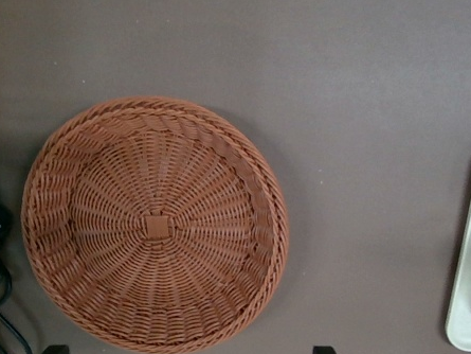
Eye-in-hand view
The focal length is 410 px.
Width-wise, the basket at (155,219) comes in at two hundred ninety millimetres.
